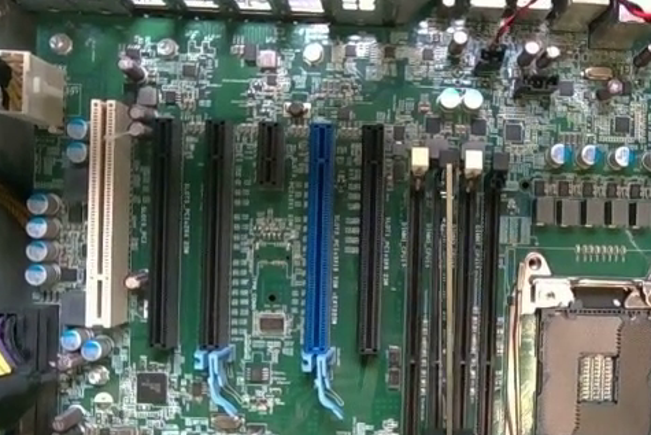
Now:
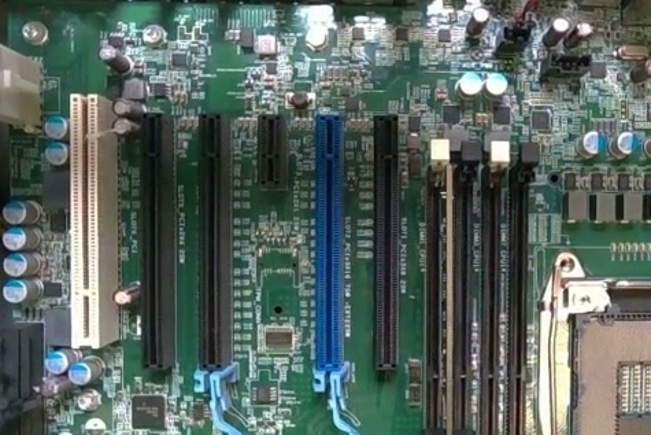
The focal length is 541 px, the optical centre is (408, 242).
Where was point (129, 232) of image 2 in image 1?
[139, 224]
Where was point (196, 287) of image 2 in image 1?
[198, 275]
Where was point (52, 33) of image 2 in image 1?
[76, 44]
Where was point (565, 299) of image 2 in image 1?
[532, 295]
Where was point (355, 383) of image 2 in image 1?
[340, 366]
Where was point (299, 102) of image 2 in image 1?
[296, 111]
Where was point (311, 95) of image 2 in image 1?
[307, 105]
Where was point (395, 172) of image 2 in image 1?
[380, 176]
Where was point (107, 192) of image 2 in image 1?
[121, 188]
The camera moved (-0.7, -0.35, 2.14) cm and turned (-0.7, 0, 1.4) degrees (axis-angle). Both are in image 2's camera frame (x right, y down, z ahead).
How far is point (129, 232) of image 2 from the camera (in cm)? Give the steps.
Match in image 1: (139, 224)
Lens distortion: small
Corrected for the turn = (139, 224) rotated by (0.7, 0, -1.4) degrees = (138, 224)
Shift in x = 138 - 129 = 9 px, too small to triangulate
Depth ≈ 19.7 cm
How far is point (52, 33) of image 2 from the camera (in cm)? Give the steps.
Match in image 1: (76, 44)
Lens distortion: small
Corrected for the turn = (76, 44) rotated by (0.7, 0, -1.4) degrees = (70, 45)
Shift in x = 70 - 52 = 18 px
Pixels from centre = 70 - 408 = -338 px
Depth = (focal length × move right - pixels from centre × move ahead) / shift = (541 × (-0.7) - (-338) × 2.14) / 18 = (-378.7 - (-723.32)) / 18 = 344.62 / 18 = 19.1 cm
